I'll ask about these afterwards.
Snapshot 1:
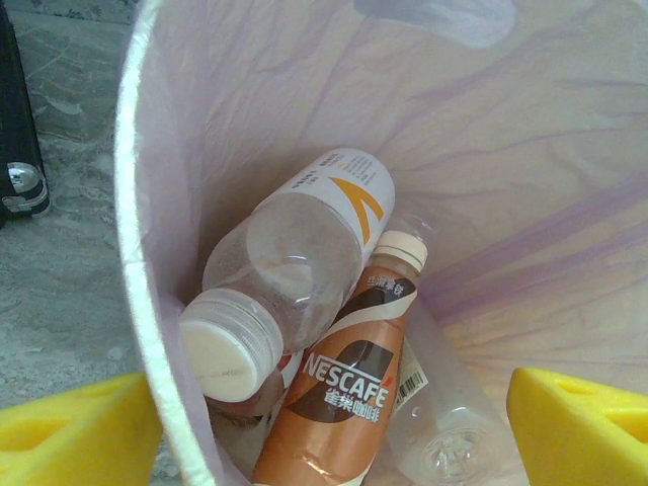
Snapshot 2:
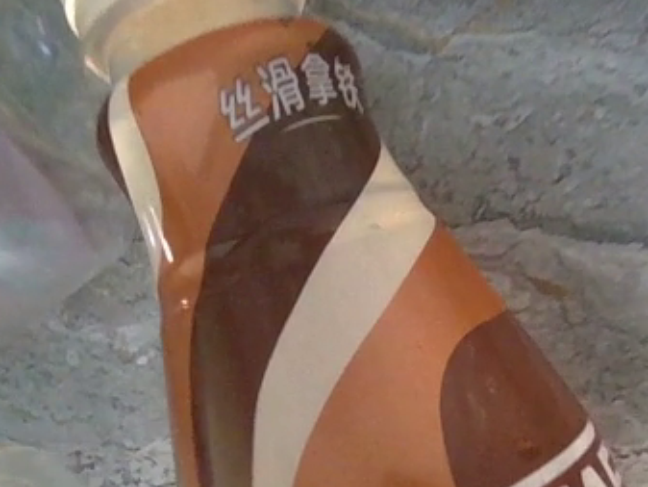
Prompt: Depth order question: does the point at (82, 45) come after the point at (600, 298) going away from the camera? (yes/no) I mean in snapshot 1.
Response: Yes

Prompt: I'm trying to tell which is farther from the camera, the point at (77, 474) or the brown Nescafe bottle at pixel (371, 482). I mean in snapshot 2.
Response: The point at (77, 474)

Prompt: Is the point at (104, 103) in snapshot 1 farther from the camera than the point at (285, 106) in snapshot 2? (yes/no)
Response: Yes

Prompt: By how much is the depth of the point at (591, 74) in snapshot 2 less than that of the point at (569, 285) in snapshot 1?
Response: 95mm

